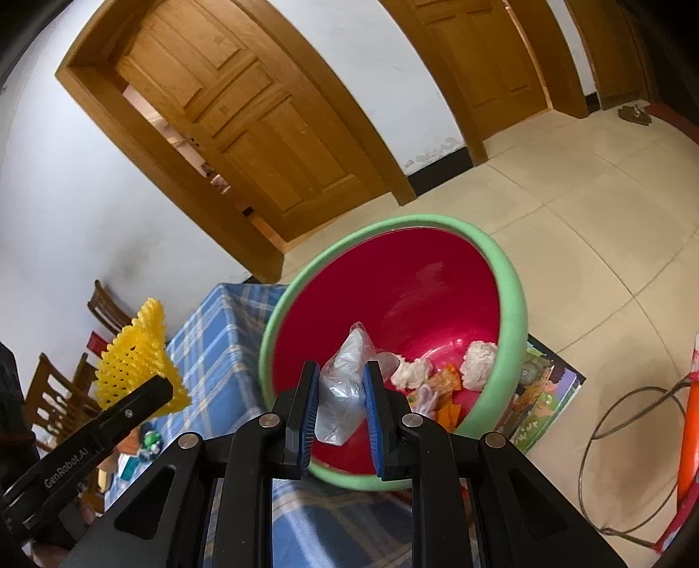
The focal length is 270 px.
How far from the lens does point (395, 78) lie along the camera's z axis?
32.57 inches

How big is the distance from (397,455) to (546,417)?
0.352 m

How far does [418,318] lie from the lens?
1.200 feet

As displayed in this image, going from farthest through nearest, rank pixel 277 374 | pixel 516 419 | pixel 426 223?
pixel 516 419
pixel 277 374
pixel 426 223

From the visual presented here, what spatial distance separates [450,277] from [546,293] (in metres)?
0.568

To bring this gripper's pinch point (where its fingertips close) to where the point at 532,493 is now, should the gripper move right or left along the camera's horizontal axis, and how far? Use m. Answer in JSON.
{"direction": "right", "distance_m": 0.047}

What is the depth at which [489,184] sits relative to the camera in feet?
3.273

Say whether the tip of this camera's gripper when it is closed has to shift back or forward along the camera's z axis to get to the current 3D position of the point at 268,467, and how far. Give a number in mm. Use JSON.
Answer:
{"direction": "back", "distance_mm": 66}

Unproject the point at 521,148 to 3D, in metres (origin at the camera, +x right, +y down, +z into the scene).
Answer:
(0.909, -0.770, 0.996)

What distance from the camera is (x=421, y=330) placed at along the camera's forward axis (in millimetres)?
390

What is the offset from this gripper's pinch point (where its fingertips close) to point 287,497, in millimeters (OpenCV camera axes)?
(-36, 88, 5)

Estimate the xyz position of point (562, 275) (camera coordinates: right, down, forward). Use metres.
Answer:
(0.642, -0.070, 0.602)

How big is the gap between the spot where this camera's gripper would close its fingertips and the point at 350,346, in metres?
0.014

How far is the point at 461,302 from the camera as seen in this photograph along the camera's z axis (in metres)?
0.322

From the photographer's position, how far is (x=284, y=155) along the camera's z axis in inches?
51.29

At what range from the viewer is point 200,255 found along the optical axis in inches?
53.82

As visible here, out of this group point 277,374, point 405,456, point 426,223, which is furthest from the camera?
point 277,374

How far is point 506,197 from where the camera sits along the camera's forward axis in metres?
0.894

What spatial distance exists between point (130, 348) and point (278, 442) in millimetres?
132

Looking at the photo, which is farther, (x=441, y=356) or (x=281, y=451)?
(x=441, y=356)

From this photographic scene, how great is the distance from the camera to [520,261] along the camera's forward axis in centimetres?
72.0

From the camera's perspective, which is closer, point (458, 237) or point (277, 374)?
point (458, 237)

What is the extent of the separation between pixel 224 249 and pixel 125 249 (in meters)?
0.700

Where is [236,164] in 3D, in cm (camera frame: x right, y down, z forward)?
(-62.7, -78.6, 134.9)

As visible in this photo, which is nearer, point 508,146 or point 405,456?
point 405,456

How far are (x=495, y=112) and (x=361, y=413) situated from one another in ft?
5.648

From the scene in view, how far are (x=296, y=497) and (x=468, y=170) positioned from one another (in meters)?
1.412
